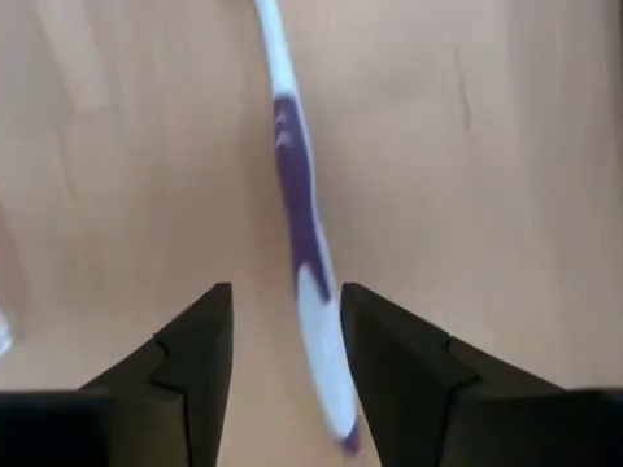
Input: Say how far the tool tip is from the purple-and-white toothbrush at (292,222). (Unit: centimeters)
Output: 2.9 centimeters
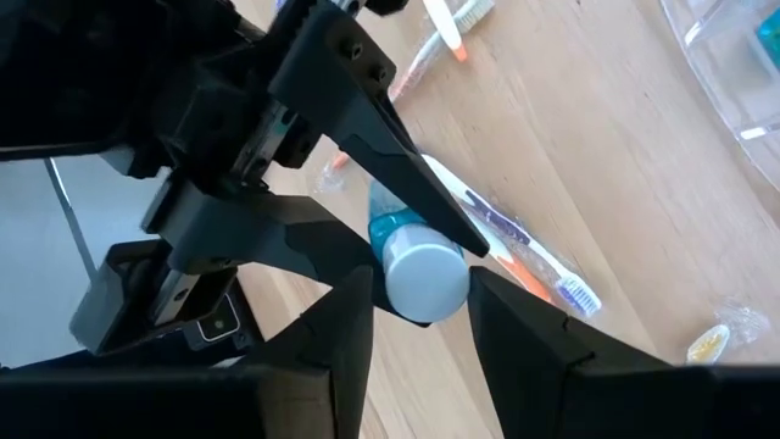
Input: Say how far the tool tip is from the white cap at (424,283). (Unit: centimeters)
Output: 0.2 centimeters
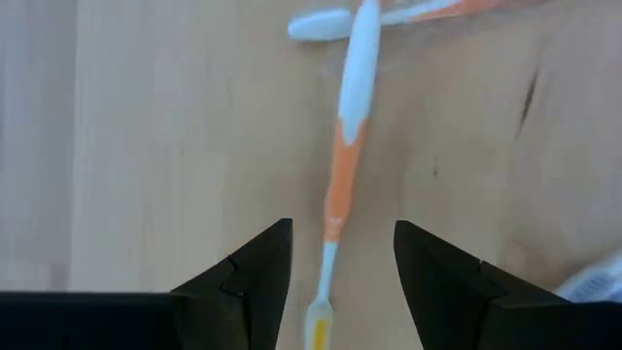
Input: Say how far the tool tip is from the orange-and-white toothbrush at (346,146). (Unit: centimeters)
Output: 5.8 centimeters
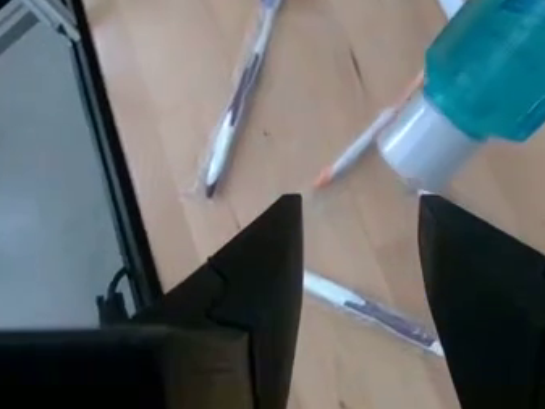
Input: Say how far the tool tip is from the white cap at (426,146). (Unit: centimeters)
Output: 2.8 centimeters
